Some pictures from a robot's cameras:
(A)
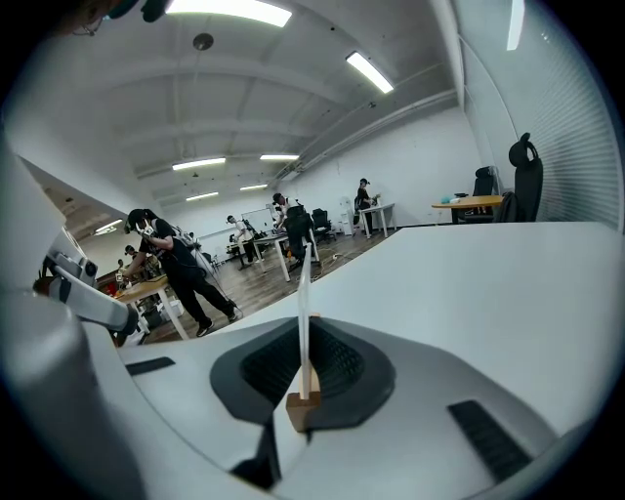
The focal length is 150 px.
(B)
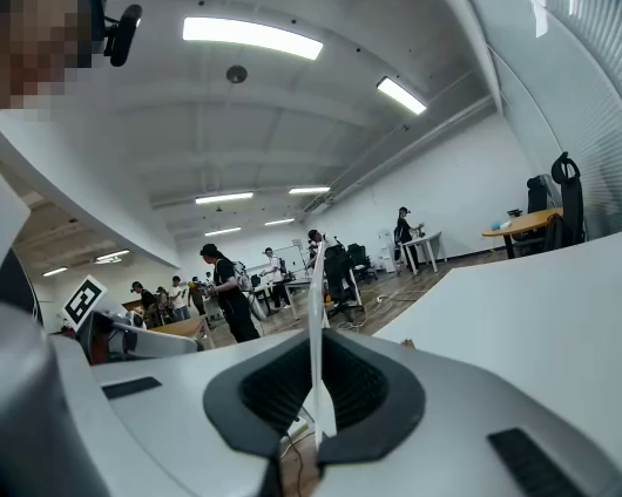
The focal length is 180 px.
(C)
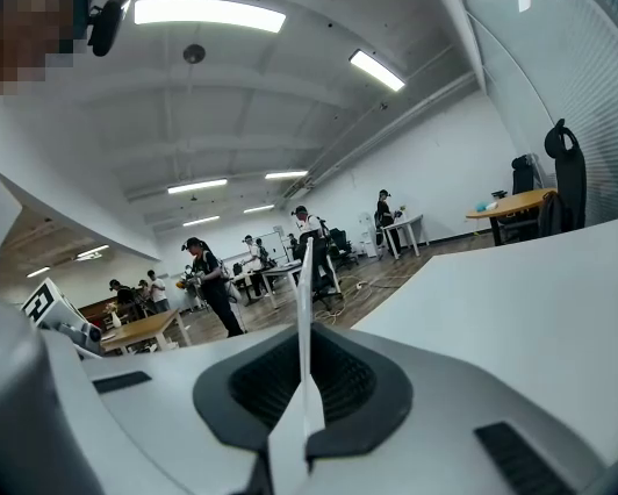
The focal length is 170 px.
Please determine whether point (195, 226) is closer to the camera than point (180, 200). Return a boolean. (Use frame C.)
false

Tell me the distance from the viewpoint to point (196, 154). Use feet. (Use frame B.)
10.4

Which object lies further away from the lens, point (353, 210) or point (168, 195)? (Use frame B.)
point (353, 210)

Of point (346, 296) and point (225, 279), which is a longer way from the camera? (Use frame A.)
point (225, 279)

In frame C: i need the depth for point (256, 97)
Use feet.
8.6

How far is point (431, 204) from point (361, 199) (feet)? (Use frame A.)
6.0

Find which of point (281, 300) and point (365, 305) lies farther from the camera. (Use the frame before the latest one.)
point (281, 300)

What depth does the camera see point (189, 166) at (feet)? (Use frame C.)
12.1

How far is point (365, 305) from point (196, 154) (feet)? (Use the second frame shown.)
15.0

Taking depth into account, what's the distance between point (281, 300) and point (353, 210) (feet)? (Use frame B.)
12.7

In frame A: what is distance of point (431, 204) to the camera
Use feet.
9.7

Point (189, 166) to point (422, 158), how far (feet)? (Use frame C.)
18.2

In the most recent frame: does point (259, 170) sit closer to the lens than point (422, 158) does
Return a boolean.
false

